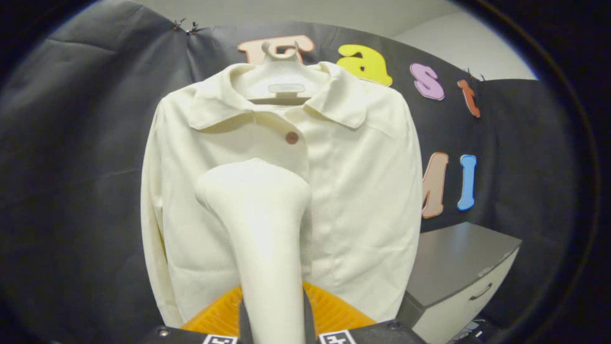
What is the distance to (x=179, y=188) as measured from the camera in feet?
0.721

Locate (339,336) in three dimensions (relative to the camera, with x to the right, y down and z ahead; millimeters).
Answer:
(17, 73, 54)

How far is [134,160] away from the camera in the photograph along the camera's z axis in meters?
0.366

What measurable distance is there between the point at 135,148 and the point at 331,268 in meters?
0.517

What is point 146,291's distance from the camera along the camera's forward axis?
28.8cm

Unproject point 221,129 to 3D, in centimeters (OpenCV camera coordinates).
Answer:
(-10.1, -6.2, 23.0)

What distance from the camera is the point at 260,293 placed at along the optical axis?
9.1 cm

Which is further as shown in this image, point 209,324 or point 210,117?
point 210,117

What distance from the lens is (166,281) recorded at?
212 millimetres

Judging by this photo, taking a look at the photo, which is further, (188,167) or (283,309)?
(188,167)

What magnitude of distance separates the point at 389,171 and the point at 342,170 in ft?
0.223

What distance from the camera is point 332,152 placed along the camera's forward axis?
0.248 meters

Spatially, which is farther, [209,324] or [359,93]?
[359,93]

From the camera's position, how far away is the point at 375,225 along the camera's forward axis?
24.7 cm

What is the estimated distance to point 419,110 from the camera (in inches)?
28.73

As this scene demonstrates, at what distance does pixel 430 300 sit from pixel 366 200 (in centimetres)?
25.4

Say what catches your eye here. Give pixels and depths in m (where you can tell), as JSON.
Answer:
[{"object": "pale hanger", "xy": [283, 83]}, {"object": "steamer", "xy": [264, 246]}, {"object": "cream shirt", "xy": [355, 215], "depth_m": 0.245}, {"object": "grey-topped cabinet", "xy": [461, 271]}]

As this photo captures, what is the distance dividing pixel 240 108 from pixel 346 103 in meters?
0.135
